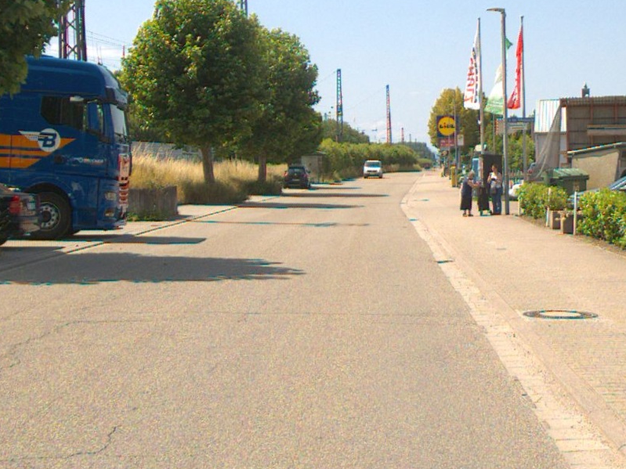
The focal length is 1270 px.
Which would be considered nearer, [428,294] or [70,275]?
[428,294]

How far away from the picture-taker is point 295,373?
9.81m

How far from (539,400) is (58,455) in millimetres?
3316

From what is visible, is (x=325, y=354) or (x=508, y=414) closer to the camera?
(x=508, y=414)

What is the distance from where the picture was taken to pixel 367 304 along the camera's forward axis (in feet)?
48.0

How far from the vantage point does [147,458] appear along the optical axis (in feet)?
22.8

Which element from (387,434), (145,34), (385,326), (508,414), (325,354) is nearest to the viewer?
(387,434)

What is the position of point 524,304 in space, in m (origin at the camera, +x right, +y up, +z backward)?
(2.37, -0.75, -14.14)

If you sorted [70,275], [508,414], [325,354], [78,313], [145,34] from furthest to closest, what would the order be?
[145,34] > [70,275] > [78,313] > [325,354] > [508,414]

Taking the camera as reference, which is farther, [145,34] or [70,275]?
[145,34]

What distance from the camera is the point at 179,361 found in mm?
10321

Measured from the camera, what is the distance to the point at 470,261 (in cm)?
2039

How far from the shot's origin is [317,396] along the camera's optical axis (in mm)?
8715

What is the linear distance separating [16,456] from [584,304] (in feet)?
27.8

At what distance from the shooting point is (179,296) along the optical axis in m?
15.5

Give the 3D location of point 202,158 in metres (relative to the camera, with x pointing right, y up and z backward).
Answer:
(-4.89, 3.23, -56.71)

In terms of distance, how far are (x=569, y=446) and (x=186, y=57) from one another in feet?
157

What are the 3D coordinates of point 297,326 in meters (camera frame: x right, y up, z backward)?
(-0.14, -0.86, -12.49)

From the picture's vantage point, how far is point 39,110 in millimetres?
27493

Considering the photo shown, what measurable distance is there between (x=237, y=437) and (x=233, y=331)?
4762 mm

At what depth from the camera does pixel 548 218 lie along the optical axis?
33574mm

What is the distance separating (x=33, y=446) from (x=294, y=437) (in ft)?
4.80

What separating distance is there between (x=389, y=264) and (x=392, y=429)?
13.2m
